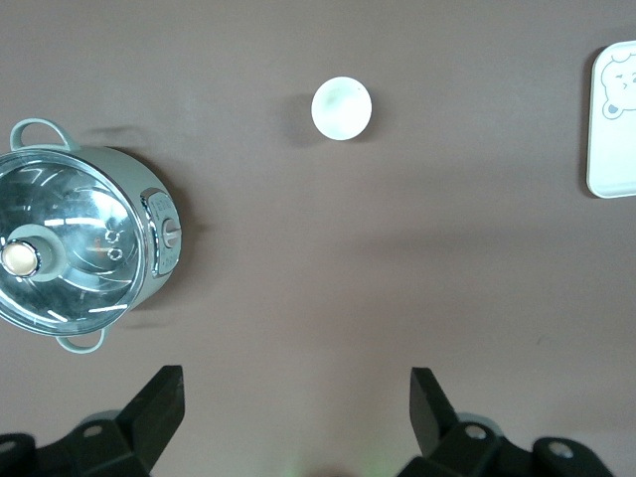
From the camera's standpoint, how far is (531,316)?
0.644 m

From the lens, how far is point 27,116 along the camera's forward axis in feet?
1.880

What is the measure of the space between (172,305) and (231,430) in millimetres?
257

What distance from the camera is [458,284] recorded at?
2.074 ft

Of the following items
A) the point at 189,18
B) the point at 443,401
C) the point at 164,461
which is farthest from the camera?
the point at 164,461

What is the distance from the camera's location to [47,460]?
0.101 meters

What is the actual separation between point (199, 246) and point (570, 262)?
0.604 m

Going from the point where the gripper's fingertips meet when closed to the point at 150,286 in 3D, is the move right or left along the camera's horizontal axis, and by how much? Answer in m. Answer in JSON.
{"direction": "left", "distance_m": 0.225}

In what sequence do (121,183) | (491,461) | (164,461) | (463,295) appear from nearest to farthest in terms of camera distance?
(491,461) → (121,183) → (463,295) → (164,461)

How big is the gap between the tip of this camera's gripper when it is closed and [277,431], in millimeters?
605

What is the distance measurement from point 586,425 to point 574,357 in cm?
14.2

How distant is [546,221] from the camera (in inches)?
23.95

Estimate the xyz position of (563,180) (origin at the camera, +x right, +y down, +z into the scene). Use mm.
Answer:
(377, -97, 594)

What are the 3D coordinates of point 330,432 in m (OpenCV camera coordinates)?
(0.017, 0.345, 0.696)

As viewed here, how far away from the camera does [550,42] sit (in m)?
0.550

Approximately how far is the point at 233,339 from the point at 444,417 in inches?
22.92

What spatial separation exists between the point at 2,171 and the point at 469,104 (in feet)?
2.043

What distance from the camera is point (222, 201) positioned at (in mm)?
602

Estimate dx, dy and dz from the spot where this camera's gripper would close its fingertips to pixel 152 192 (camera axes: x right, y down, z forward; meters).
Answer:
(-0.217, -0.130, 0.353)

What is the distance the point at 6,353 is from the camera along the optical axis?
66.0 centimetres

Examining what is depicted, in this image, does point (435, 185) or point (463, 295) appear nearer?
point (435, 185)

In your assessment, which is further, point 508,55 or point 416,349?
point 416,349

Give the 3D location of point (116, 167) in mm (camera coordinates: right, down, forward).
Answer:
(-263, -97, 492)

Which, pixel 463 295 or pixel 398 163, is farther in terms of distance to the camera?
pixel 463 295

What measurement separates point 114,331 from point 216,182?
31.4cm

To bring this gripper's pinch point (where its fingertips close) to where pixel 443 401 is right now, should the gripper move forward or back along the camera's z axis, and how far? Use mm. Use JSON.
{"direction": "back", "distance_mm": 41}

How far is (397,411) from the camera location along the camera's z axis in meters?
0.686
